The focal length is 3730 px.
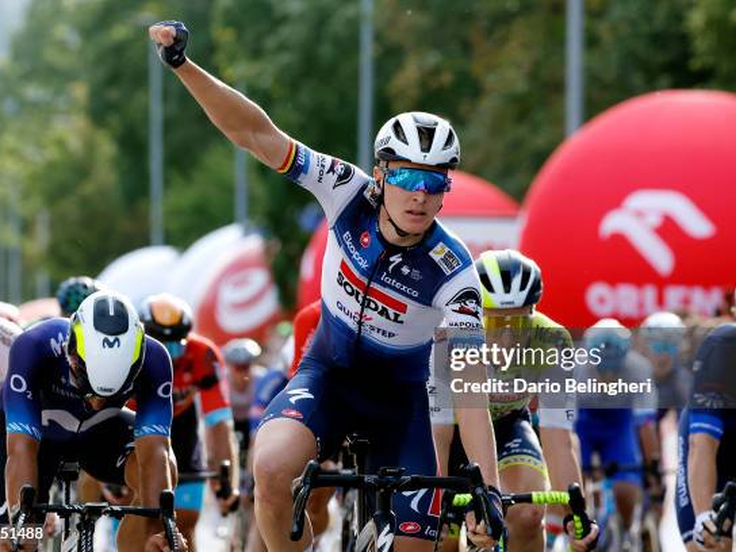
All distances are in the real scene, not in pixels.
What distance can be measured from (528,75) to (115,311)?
177ft

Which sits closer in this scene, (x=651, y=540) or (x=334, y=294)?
(x=334, y=294)

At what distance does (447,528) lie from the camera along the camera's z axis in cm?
1533

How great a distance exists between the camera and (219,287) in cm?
7599

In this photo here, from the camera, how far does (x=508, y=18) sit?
237 ft

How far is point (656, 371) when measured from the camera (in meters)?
25.4

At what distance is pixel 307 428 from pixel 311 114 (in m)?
65.2

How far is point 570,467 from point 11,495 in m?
4.33

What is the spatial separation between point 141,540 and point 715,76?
46.6 meters

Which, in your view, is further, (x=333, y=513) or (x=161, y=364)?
(x=333, y=513)

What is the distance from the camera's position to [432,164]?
44.0 feet

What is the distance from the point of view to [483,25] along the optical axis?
240ft

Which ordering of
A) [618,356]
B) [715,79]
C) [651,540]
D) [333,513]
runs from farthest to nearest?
[715,79] > [333,513] > [651,540] > [618,356]

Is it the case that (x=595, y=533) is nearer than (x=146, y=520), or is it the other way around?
(x=595, y=533)

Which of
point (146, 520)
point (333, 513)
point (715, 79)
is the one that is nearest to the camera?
point (146, 520)

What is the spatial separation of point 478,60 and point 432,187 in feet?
194

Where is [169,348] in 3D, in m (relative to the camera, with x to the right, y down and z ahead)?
(-1.17, 0.43, 21.95)

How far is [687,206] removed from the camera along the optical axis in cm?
3632

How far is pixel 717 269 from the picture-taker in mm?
35601

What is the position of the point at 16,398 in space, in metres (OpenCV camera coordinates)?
(-1.41, 0.49, 14.97)

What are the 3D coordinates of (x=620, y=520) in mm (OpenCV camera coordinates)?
(1734, 1679, 25676)

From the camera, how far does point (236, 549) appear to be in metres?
26.6

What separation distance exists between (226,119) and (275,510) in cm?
145
